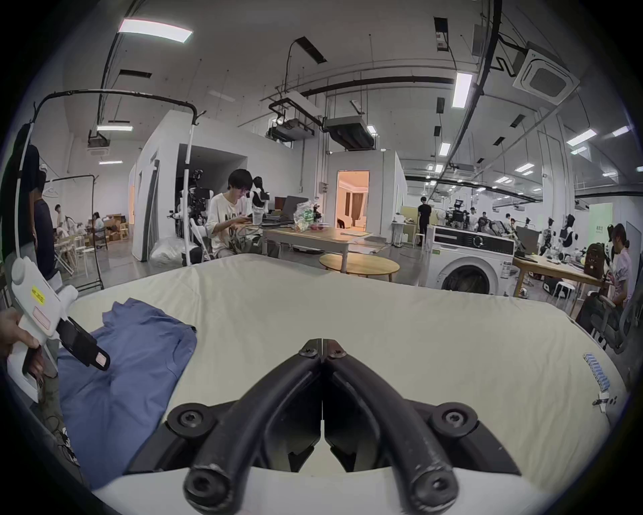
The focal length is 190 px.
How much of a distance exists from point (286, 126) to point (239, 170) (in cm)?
438.3

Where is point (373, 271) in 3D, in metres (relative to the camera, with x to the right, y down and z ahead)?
(0.426, 0.109, 1.530)

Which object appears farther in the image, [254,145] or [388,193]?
[388,193]

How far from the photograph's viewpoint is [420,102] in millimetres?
4492

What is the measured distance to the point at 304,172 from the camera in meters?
5.888

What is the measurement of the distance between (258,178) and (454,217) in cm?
344.2

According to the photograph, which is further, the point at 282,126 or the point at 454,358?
the point at 282,126

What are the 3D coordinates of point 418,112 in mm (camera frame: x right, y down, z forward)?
(3558, -5347, 5074)

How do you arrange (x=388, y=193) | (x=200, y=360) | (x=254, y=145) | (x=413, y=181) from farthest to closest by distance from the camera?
(x=413, y=181) → (x=388, y=193) → (x=254, y=145) → (x=200, y=360)

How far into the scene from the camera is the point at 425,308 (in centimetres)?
60.0

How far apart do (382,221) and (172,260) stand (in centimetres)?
562.2

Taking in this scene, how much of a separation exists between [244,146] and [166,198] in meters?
2.493

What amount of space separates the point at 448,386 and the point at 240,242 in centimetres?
179.1

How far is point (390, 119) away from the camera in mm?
5948

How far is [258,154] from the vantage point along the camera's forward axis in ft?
15.186

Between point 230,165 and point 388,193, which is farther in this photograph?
point 388,193

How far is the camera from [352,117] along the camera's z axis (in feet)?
13.592

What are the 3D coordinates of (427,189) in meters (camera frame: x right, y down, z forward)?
(4.293, -2.766, 6.614)

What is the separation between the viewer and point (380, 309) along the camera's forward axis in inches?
23.38

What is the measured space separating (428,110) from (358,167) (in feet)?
12.050

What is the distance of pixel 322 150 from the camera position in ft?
18.963

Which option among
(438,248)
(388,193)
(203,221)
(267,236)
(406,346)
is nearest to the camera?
(406,346)

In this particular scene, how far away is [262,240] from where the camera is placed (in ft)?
5.384
